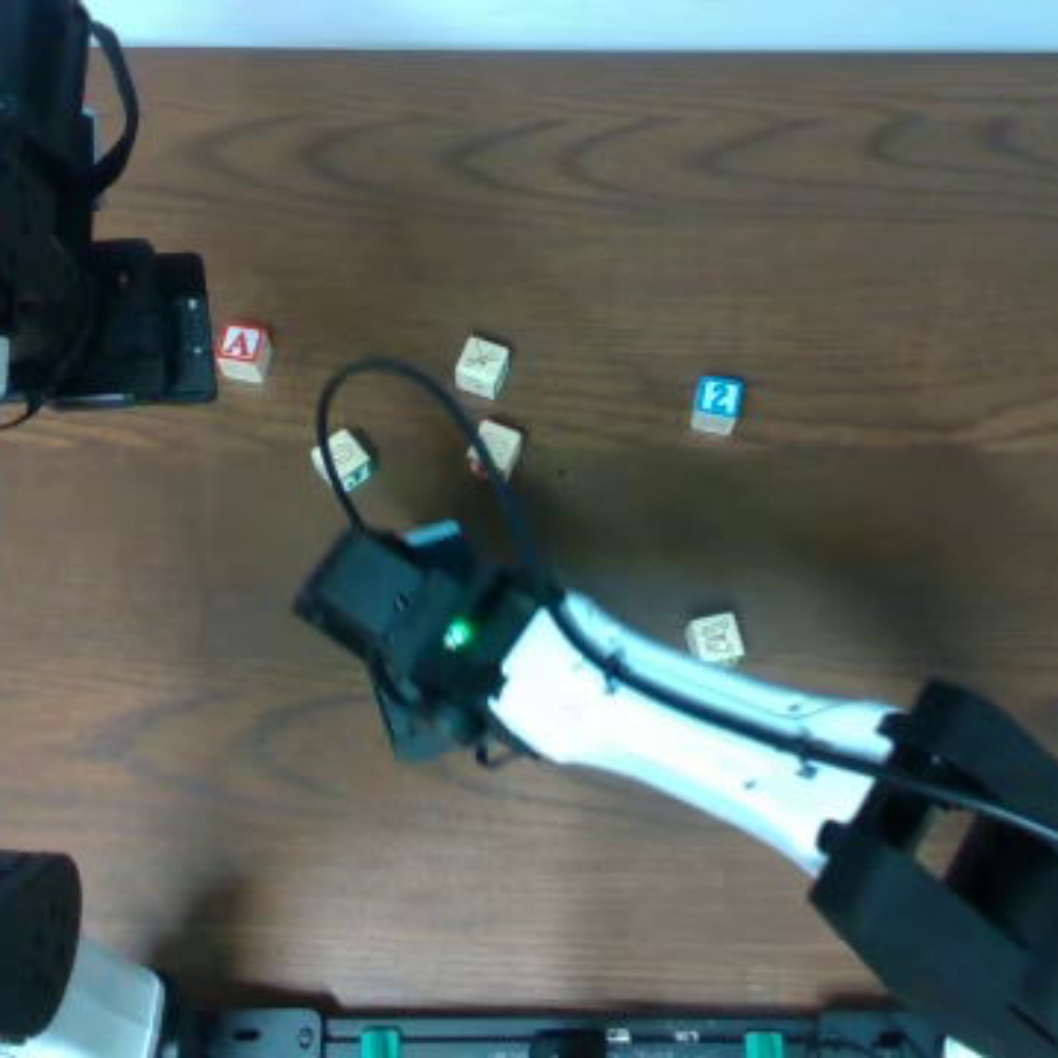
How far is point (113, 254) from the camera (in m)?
0.563
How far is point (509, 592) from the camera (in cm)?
60.8
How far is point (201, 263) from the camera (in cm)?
59.5
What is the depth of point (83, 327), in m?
0.524
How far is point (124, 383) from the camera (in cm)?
56.0
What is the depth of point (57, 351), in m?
0.514
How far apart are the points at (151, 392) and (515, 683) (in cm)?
19.6
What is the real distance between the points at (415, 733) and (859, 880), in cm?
37.1
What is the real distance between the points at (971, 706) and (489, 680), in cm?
20.9
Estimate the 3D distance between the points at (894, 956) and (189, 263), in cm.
40.4
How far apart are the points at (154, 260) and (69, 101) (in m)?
0.098
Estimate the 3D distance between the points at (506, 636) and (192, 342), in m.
0.188
